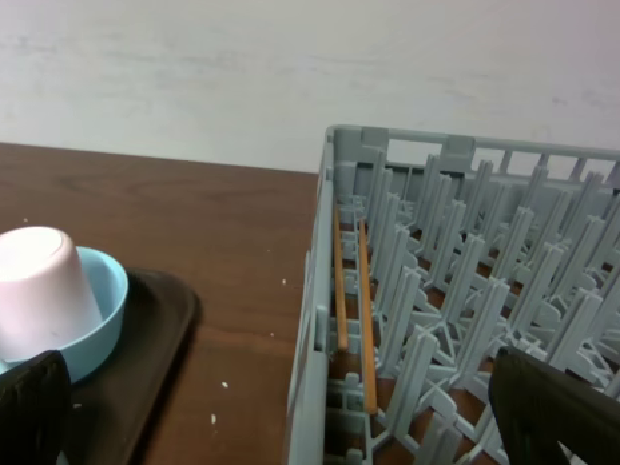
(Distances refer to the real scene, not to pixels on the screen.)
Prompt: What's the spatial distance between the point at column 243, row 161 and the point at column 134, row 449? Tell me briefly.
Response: 438 millimeters or so.

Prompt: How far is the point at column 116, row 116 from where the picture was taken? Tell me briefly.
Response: About 594 millimeters from the camera.

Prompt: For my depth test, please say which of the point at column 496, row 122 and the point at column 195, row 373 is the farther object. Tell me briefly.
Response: Looks like the point at column 496, row 122.

